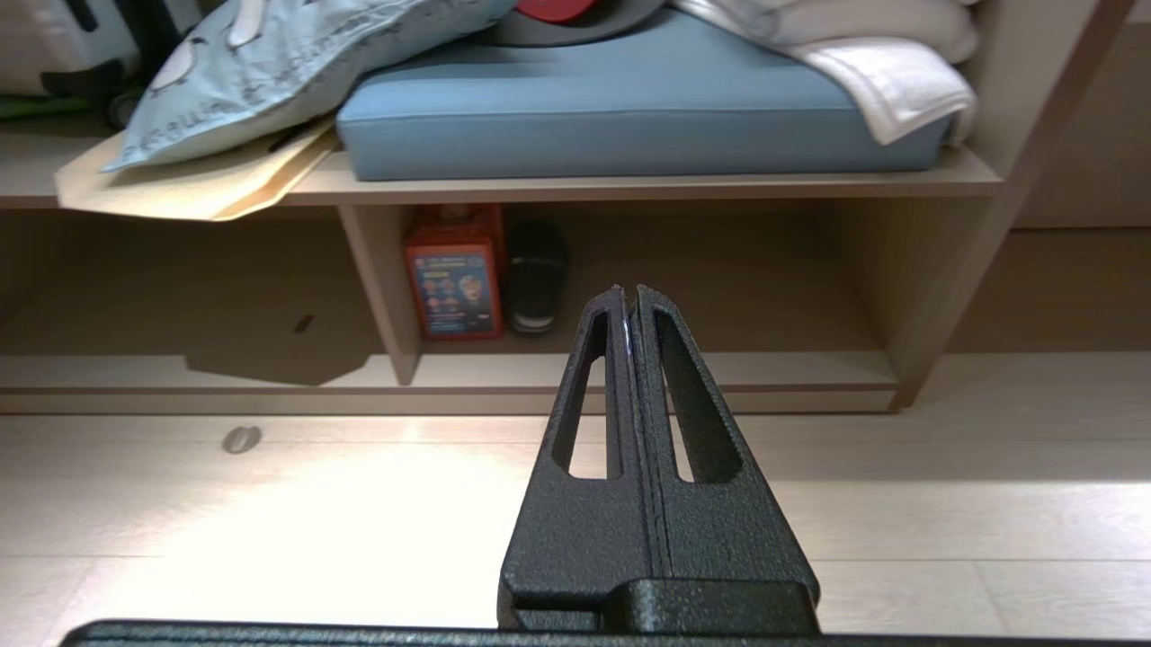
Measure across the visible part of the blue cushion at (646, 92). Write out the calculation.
True size ≈ 56.8 cm
Opposite edges: (350, 97), (842, 89)
Size in pixels = √((842 - 350)² + (97 - 89)²) = 492 px
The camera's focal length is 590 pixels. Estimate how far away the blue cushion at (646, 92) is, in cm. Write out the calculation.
Distance from the camera = focal length · true size / size in pixels = 590 · 56.8 / 492 = 68.1 cm
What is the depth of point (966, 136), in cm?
71.7
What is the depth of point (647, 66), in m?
0.719
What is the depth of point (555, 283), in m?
1.034
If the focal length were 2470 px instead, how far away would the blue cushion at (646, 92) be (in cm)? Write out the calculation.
Distance from the camera = focal length · true size / size in pixels = 2470 · 56.8 / 492 = 285.2 cm
